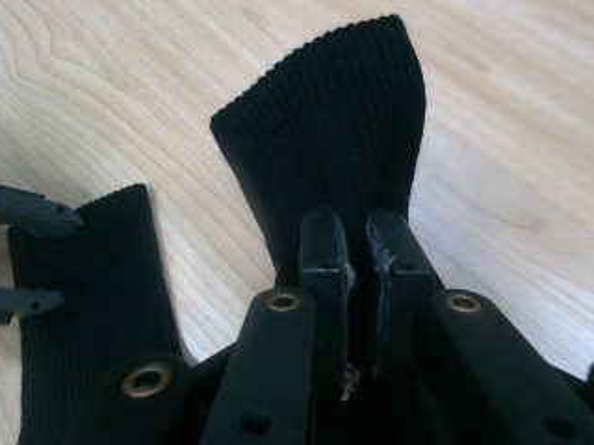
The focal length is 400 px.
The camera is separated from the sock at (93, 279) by 20.1 centimetres.
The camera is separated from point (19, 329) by 19.9 centimetres.
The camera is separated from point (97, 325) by 19.2 centimetres.
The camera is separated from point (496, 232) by 18.9 centimetres.
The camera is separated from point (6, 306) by 16.9 centimetres.
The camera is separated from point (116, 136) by 23.5 centimetres.
